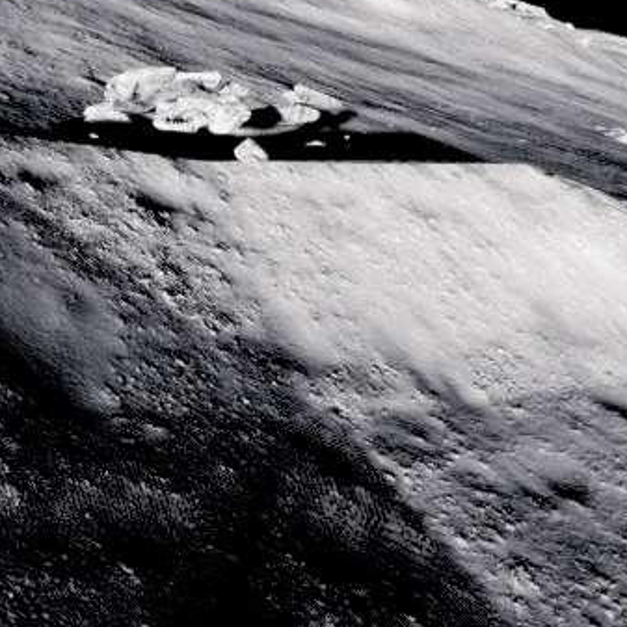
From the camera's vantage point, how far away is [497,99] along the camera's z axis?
63654 millimetres

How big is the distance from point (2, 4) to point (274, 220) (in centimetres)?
3703

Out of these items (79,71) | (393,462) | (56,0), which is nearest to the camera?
(393,462)

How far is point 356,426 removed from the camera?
582 cm

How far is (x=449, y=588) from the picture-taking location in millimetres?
4620

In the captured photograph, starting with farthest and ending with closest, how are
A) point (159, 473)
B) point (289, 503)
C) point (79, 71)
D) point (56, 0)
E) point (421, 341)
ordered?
point (56, 0), point (79, 71), point (421, 341), point (289, 503), point (159, 473)

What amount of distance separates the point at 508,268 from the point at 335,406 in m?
4.23

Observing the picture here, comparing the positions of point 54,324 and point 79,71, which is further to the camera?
point 79,71

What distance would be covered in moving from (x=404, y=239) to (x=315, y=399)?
3.39 m

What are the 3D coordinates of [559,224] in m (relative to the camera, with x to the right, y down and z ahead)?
(3.80, -1.50, 10.22)

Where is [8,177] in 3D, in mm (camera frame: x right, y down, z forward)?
(-3174, -1388, 5637)

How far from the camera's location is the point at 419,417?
20.6 feet

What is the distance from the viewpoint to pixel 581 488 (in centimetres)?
617

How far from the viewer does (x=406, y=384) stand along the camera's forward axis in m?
6.51

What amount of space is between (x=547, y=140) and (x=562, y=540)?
48833 millimetres

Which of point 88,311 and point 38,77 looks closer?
point 88,311

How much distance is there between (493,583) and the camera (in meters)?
4.87

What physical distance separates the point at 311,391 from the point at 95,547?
2.89m

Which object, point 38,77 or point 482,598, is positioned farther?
point 38,77

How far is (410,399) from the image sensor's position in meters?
6.39

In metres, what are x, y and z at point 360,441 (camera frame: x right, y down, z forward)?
(0.35, 1.08, 5.67)

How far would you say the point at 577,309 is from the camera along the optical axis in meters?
9.01

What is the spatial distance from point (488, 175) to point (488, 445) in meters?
5.50
